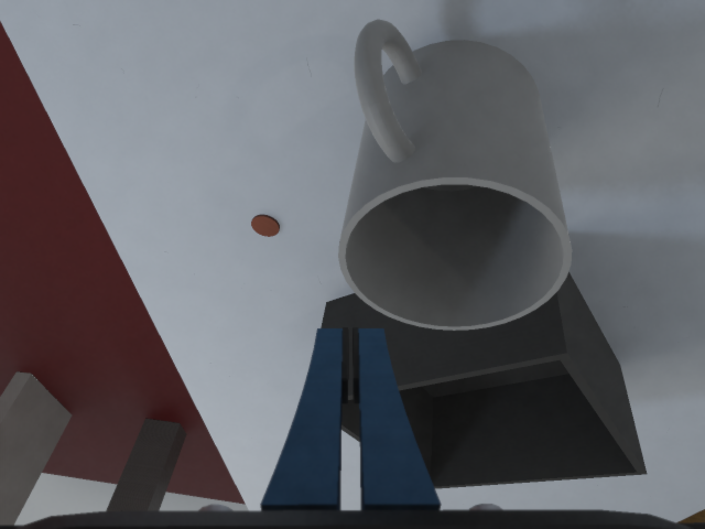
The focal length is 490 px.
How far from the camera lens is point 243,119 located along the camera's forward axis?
28.1 cm

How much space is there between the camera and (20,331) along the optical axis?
2.387 meters

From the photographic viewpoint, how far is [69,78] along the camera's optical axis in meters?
0.277

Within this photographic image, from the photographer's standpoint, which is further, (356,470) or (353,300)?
(356,470)

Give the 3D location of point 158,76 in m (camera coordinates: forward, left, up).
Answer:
(0.268, 0.106, 0.102)

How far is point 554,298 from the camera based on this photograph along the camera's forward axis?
280 millimetres

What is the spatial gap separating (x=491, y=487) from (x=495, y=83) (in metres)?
0.624

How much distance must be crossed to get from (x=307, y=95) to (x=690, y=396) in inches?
16.59

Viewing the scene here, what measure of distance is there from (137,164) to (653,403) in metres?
0.480

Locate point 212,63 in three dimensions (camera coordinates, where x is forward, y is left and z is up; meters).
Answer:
(0.258, 0.073, 0.105)

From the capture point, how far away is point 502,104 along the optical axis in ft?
0.655

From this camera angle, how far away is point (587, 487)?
634 millimetres

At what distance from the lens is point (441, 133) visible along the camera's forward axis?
0.184 metres

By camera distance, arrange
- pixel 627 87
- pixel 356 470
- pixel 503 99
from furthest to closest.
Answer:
pixel 356 470 → pixel 627 87 → pixel 503 99

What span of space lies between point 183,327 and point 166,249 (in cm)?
11.3

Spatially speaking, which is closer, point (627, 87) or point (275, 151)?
point (627, 87)

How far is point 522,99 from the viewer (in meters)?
0.211
